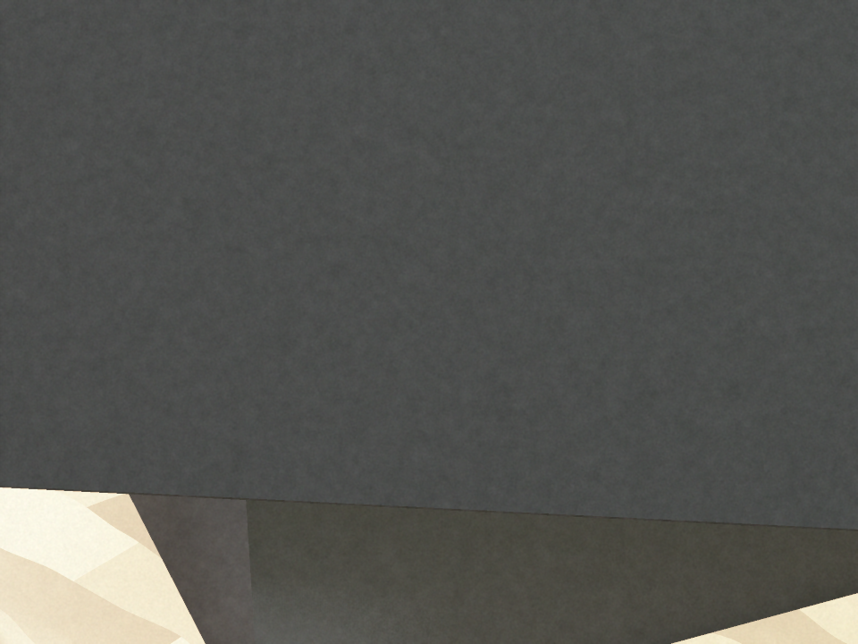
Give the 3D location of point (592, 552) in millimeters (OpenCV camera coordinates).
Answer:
(33, 46, 431)

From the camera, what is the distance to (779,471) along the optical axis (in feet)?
0.942

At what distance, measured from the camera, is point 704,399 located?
28.3 cm

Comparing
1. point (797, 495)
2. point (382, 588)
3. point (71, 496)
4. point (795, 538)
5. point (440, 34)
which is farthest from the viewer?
point (71, 496)

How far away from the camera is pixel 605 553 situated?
43.3cm

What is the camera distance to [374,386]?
0.943 ft

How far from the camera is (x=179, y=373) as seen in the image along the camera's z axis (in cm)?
29.0

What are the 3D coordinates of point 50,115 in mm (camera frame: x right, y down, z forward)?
(-48, -26, 273)

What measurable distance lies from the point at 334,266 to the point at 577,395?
3.6 centimetres

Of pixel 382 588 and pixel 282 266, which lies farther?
pixel 382 588

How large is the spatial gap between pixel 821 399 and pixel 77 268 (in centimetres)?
9.9

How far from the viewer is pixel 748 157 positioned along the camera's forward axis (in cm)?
26.5

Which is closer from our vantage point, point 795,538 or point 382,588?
point 382,588

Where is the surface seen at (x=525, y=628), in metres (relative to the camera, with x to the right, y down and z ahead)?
(0.019, 0.061, 0.434)

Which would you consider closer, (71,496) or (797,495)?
(797,495)

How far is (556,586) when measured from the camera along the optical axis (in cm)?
43.2

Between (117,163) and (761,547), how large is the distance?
0.708ft

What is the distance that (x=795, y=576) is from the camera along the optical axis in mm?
457

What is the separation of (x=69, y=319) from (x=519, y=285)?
6.0 centimetres

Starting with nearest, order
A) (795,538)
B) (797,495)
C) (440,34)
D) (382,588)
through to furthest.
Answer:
(440,34)
(797,495)
(382,588)
(795,538)

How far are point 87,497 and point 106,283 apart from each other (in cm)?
22.6

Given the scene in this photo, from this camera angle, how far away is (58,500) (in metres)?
0.501
